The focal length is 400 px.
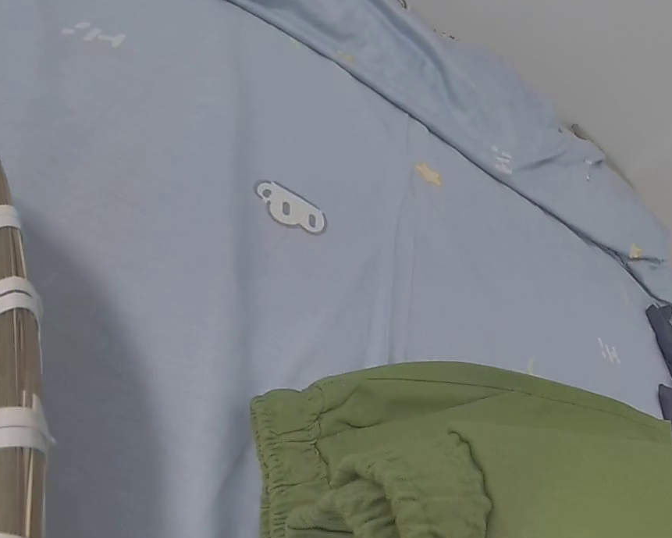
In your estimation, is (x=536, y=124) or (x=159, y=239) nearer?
(x=159, y=239)

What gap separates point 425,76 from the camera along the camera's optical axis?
519 millimetres

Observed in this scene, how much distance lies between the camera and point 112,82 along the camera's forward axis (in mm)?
271

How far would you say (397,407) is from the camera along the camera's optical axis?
19.9 centimetres

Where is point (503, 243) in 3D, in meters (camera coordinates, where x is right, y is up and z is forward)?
(0.180, 0.033, 0.420)

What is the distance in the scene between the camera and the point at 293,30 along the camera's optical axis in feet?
1.504

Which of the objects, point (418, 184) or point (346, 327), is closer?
point (346, 327)

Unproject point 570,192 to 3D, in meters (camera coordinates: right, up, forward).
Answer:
(0.364, 0.138, 0.581)

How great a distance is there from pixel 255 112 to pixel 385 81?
0.755 ft

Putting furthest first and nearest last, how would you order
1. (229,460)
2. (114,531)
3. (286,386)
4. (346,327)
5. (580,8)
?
(580,8), (346,327), (286,386), (229,460), (114,531)

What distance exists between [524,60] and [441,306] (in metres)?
1.415

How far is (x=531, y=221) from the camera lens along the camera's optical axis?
1.665 ft

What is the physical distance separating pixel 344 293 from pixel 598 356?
0.340 meters

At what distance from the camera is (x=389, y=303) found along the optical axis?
27.0 centimetres

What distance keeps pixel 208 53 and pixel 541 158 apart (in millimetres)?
461

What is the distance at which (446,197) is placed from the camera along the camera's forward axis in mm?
407

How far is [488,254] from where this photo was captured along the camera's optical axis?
1.270 feet

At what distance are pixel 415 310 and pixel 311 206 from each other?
0.103m

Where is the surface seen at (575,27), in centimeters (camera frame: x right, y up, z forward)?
(76.7, 88.8, 118.5)

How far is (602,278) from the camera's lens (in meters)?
0.556

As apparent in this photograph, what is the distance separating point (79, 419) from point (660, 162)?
1957 millimetres

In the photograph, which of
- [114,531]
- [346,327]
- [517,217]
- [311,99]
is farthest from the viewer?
[517,217]

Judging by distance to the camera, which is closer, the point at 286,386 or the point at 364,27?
the point at 286,386
